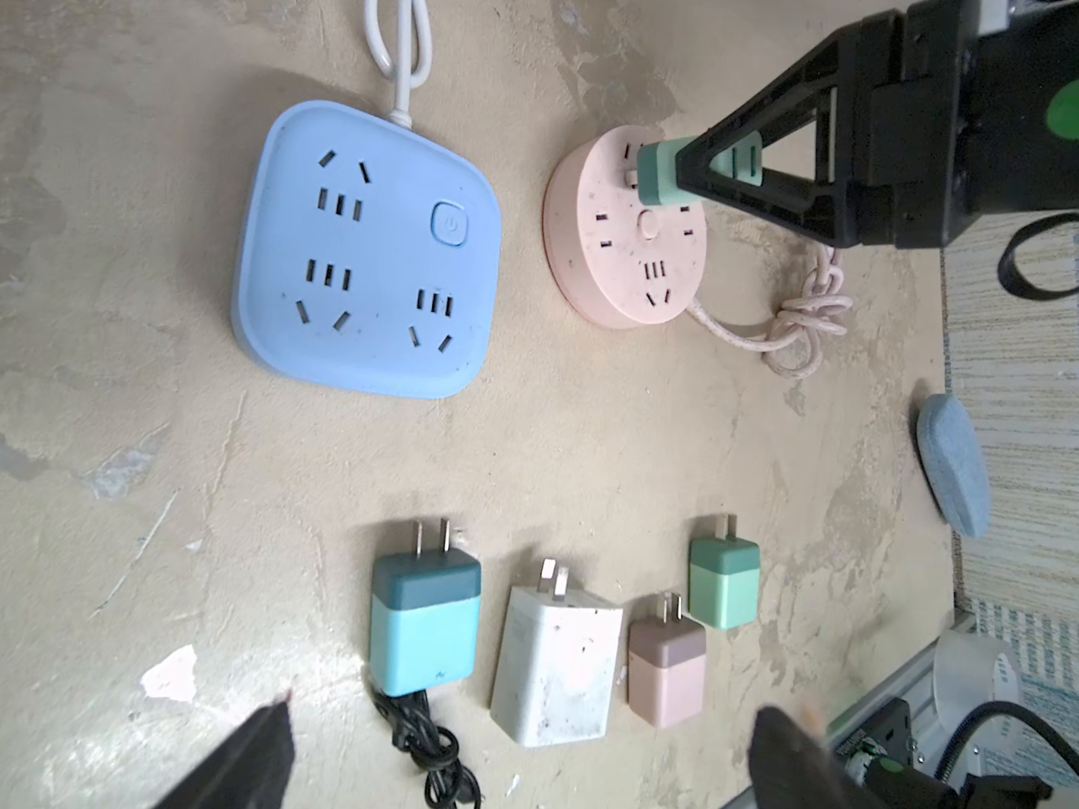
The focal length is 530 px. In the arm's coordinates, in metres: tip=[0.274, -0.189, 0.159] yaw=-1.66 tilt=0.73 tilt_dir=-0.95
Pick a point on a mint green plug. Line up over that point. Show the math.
Mint green plug: pixel (738, 163)
Where the gripper would land: (327, 493)
Gap right in the image ~ 0.152 m
Gap up in the image ~ 0.130 m
Image right, in the arm's axes = (cos(yaw), sin(yaw)) = (cos(-1.66), sin(-1.66)) = (-0.089, -0.996)
Image up, in the arm's axes = (-sin(yaw), cos(yaw)) = (0.996, -0.089)
Move = gap right * image right + gap up * image up = 0.152 * (-0.089, -0.996) + 0.130 * (0.996, -0.089) = (0.116, -0.163) m
Target = tip + move = (0.274, -0.189) + (0.116, -0.163) = (0.390, -0.352) m
Length of the move = sqrt(0.116**2 + (-0.163)**2) = 0.200 m
Lined up before the move (within 0.02 m)? 0.200 >= 0.02, so no
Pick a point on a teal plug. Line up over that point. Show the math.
Teal plug: pixel (423, 618)
Where the gripper would land: (327, 493)
Gap right in the image ~ 0.031 m
Gap up in the image ~ -0.047 m
Image right, in the arm's axes = (cos(yaw), sin(yaw)) = (cos(-1.66), sin(-1.66)) = (-0.089, -0.996)
Image up, in the arm's axes = (-sin(yaw), cos(yaw)) = (0.996, -0.089)
Move = gap right * image right + gap up * image up = 0.031 * (-0.089, -0.996) + (-0.047) * (0.996, -0.089) = (-0.050, -0.027) m
Target = tip + move = (0.274, -0.189) + (-0.050, -0.027) = (0.224, -0.216) m
Length of the move = sqrt((-0.050)**2 + (-0.027)**2) = 0.057 m
Lined up before the move (within 0.02 m)? 0.057 >= 0.02, so no
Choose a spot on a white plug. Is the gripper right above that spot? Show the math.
White plug: pixel (560, 641)
Where the gripper would land: (327, 493)
Gap right in the image ~ 0.096 m
Gap up in the image ~ -0.072 m
Image right, in the arm's axes = (cos(yaw), sin(yaw)) = (cos(-1.66), sin(-1.66)) = (-0.089, -0.996)
Image up, in the arm's axes = (-sin(yaw), cos(yaw)) = (0.996, -0.089)
Move = gap right * image right + gap up * image up = 0.096 * (-0.089, -0.996) + (-0.072) * (0.996, -0.089) = (-0.080, -0.089) m
Target = tip + move = (0.274, -0.189) + (-0.080, -0.089) = (0.194, -0.278) m
Length of the move = sqrt((-0.080)**2 + (-0.089)**2) = 0.120 m
Lined up (within 0.02 m)? 0.120 >= 0.02, so no
